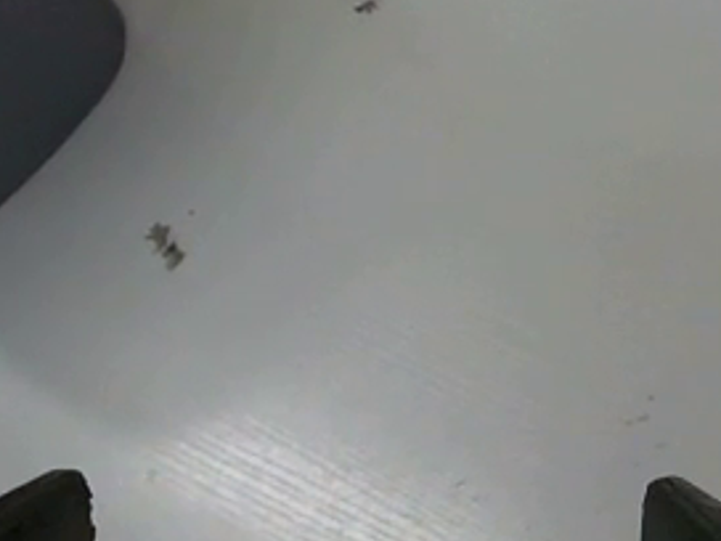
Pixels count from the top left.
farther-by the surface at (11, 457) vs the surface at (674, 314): 0.077 metres.
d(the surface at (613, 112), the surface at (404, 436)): 0.185 metres.
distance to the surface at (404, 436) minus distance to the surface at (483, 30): -0.080 metres.
